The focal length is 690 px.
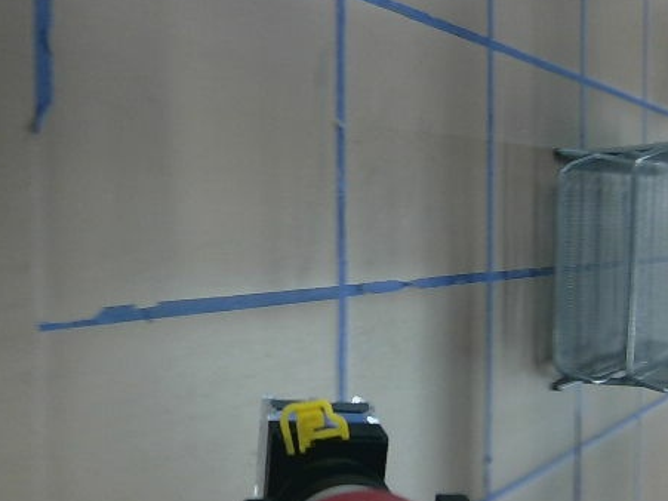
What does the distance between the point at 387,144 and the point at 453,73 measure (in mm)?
130

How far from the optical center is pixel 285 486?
161 mm

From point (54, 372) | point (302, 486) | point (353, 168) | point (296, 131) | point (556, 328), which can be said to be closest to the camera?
point (302, 486)

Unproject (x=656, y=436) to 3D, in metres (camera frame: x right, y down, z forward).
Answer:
(0.536, 0.310, 1.158)

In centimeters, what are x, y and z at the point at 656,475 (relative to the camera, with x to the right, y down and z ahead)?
(54.1, 37.7, 116.2)

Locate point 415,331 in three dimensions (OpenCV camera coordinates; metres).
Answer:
(0.074, 0.073, 0.625)

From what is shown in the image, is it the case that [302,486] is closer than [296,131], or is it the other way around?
[302,486]

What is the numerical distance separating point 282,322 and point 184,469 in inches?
4.92

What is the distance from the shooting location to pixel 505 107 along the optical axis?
0.748m

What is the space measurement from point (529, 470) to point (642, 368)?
175mm

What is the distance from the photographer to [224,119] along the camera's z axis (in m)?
0.458

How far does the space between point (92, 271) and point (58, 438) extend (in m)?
0.094

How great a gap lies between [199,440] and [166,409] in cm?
3.6

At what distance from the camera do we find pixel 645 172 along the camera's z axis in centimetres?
74.1

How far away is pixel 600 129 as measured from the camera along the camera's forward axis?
3.114 ft

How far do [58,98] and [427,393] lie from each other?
0.419 metres

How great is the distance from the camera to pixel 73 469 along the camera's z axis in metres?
0.372

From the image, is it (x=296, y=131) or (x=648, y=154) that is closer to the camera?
(x=296, y=131)

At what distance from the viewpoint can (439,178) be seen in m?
0.652

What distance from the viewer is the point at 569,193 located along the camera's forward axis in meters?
0.829

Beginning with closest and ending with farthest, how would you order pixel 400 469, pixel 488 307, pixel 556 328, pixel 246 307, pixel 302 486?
pixel 302 486
pixel 246 307
pixel 400 469
pixel 488 307
pixel 556 328

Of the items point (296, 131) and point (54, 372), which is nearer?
point (54, 372)

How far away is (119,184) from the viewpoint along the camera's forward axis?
39.7 centimetres
